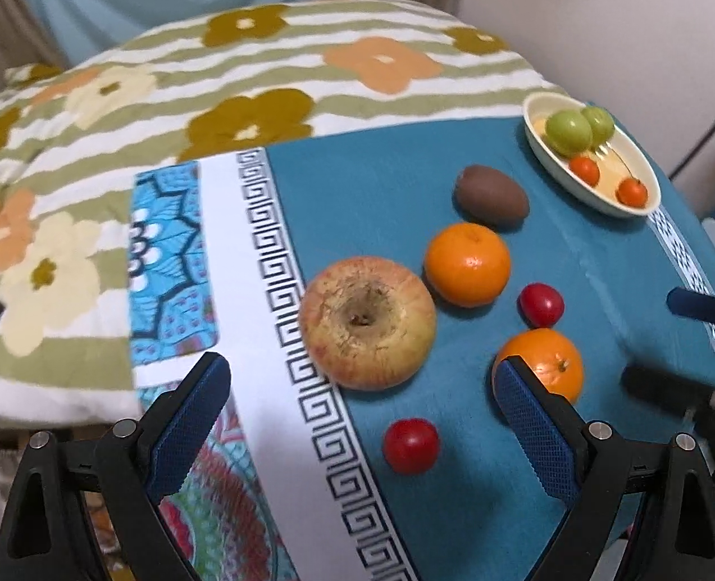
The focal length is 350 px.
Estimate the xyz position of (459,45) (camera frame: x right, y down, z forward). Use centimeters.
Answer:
(30.2, -71.5, 80.1)

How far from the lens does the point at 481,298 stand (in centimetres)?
20.8

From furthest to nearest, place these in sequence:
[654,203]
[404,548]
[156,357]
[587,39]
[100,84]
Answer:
1. [587,39]
2. [100,84]
3. [654,203]
4. [156,357]
5. [404,548]

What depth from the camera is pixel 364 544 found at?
162 millimetres

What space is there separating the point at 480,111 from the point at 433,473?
2.353ft

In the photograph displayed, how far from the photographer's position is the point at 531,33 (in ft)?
2.799

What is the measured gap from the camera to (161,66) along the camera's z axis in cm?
66.1

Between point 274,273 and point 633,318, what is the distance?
31.0cm

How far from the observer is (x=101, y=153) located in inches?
20.78

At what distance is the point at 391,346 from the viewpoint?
0.532 feet

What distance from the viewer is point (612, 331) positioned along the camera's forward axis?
9.22 inches

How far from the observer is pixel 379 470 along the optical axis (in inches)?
7.25

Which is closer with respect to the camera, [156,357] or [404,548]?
[404,548]

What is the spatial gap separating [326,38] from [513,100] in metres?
0.514

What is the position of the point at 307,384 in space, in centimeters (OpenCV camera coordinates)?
(-3.0, 5.7, 20.4)

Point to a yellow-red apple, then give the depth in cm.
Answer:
[368, 322], 16.5 cm

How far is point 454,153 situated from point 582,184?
0.130 metres

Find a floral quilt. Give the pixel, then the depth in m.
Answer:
[254,86], 0.621 m

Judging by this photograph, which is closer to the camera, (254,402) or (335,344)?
(335,344)
